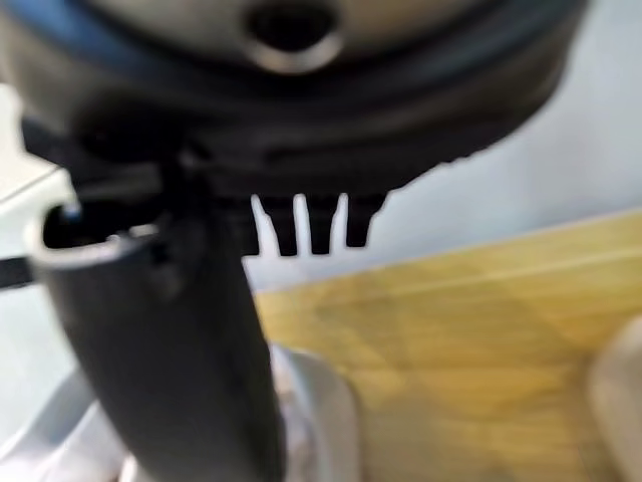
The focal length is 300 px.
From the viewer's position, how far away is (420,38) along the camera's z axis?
41mm

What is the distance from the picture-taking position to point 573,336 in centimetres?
15.8

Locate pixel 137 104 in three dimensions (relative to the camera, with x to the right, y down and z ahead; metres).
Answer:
(-0.028, -0.022, 0.046)

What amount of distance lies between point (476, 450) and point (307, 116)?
0.165 meters

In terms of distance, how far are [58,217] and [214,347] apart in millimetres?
42

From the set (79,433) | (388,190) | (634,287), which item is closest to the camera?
(388,190)

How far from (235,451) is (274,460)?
14mm

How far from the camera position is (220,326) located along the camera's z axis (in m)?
0.064

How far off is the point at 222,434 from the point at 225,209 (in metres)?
0.051

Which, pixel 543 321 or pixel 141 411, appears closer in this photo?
pixel 141 411

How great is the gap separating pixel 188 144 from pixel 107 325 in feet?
0.117

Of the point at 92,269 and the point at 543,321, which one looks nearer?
the point at 92,269

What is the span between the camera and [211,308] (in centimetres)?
6.2

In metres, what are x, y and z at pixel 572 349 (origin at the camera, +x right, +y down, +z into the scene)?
(0.134, 0.053, 0.159)

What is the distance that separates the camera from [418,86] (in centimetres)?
4.5

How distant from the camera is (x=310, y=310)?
0.825 feet

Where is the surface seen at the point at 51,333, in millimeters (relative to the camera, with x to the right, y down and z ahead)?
(-442, 137, 487)

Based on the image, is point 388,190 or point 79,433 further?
point 79,433

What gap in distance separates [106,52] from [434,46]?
0.150ft

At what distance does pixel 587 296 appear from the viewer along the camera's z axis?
0.154 meters

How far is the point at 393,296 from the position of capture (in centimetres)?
21.0

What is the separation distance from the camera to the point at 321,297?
0.244m

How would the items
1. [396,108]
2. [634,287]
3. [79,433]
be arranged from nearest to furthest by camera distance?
[396,108] < [634,287] < [79,433]
